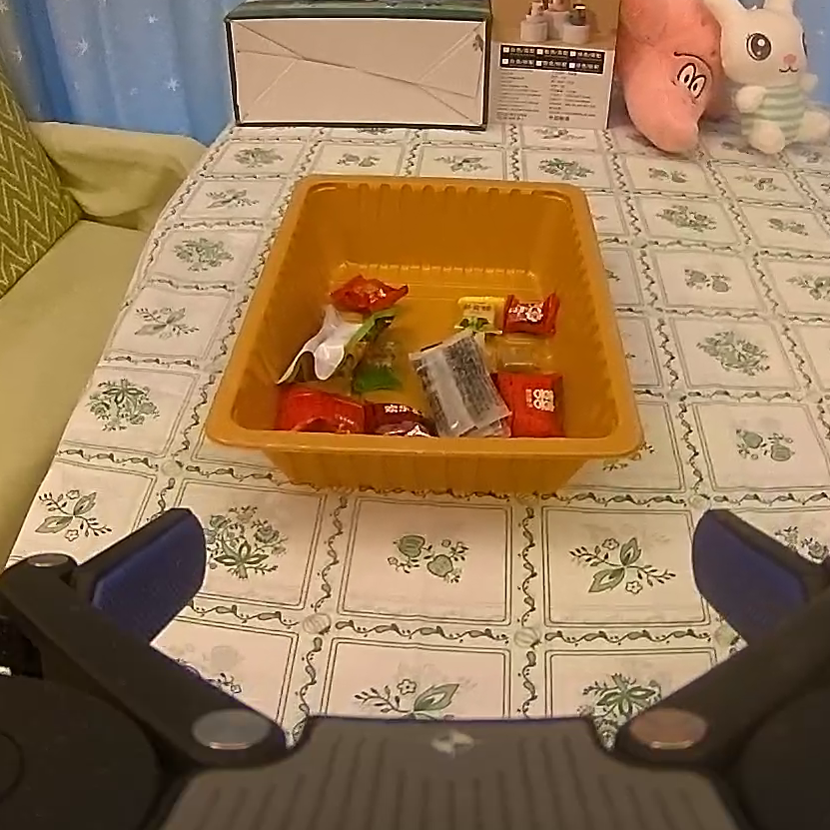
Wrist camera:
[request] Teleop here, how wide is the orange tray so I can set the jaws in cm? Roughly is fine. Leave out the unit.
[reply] 22
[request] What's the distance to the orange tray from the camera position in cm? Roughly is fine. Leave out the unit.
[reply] 55
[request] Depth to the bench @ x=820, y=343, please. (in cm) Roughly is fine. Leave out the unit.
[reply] 52
